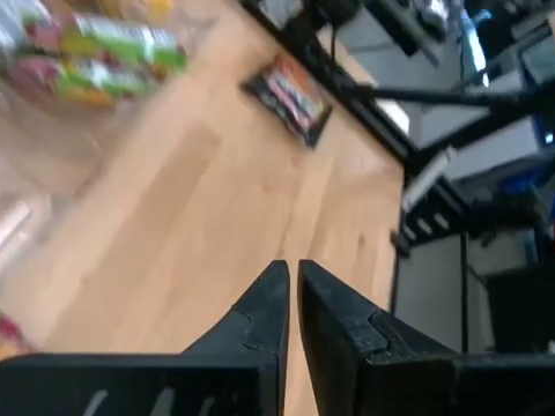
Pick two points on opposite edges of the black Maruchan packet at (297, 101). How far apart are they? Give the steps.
Real size ~ 14.0 cm
Endpoints: (262, 69), (324, 125)
Apparent size = sqrt((324 - 262)**2 + (125 - 69)**2) = 84 px
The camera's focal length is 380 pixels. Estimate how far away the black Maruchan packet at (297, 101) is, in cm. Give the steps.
Distance = focal length * real size / apparent size = 380 * 14.0 / 84 = 63.3 cm
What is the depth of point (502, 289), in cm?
244.5
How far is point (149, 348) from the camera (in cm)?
36.0
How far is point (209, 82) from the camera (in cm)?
53.9
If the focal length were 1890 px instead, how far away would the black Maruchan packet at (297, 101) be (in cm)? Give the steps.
Distance = focal length * real size / apparent size = 1890 * 14.0 / 84 = 315.0 cm
